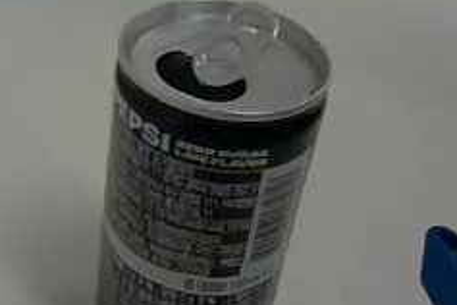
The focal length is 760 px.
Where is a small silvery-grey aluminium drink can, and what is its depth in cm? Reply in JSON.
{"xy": [213, 136], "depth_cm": 16.9}
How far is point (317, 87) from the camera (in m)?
0.178
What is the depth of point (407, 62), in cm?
38.8
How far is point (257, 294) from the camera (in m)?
0.201
